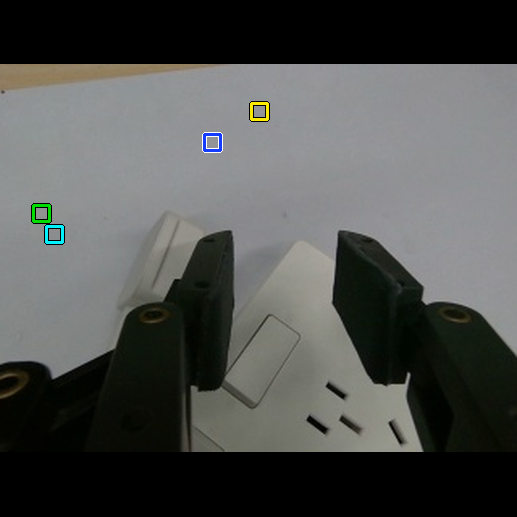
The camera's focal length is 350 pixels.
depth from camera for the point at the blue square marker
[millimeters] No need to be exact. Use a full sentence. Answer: The point at the blue square marker is at a depth of 187 millimeters.
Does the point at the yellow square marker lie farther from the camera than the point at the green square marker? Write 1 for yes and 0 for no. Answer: 1
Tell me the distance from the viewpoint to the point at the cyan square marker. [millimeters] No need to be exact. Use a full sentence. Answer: The range from the camera to the point at the cyan square marker is 155 millimeters.
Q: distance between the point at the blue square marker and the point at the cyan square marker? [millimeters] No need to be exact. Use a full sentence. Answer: The point at the blue square marker and the point at the cyan square marker sit about 89 millimeters from each other.
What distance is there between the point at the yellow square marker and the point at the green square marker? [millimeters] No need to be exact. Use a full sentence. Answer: The 3D distance between the point at the yellow square marker and the point at the green square marker comes to 124 millimeters.
